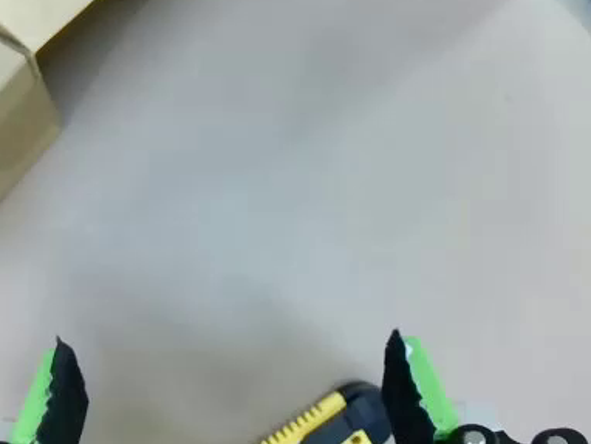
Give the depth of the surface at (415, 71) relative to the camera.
11.7 inches
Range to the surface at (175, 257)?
10.0 inches
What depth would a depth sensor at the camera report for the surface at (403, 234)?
11.2 inches
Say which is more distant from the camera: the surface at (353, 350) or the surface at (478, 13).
the surface at (478, 13)
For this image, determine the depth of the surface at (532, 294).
11.9 inches
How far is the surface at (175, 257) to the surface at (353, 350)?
3.8 inches
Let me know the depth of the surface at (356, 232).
11.0 inches
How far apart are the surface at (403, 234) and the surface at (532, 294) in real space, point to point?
3.5 inches
